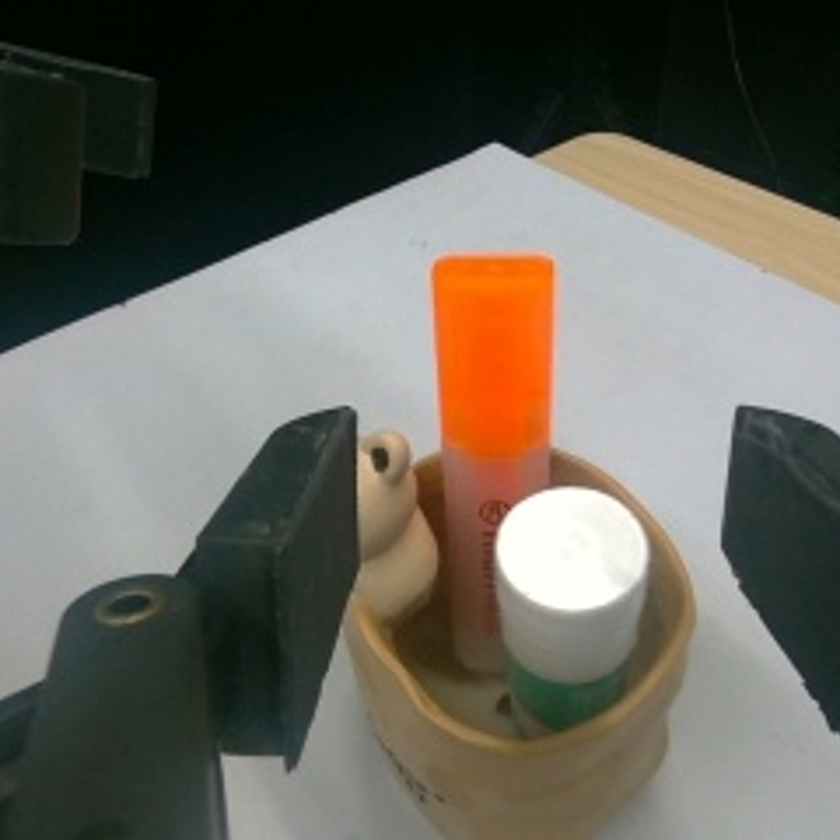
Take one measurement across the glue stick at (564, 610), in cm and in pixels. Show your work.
Actual size ≈ 2.2 cm
Edges: (502, 610), (638, 610)
Size in pixels = 638 − 502 = 136 px
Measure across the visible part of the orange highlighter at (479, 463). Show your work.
Actual size ≈ 2.2 cm
Edges: (442, 463), (547, 463)
Size in pixels = 547 − 442 = 105 px
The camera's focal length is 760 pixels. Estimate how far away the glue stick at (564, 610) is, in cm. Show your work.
Depth = focal length × actual size ÷ size in pixels = 760 × 2.2 ÷ 136 = 12.3 cm
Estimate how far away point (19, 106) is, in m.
0.098
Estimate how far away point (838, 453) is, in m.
0.085
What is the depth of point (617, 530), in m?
0.126
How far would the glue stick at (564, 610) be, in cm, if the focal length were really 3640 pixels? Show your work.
Depth = focal length × actual size ÷ size in pixels = 3640 × 2.2 ÷ 136 = 58.9 cm
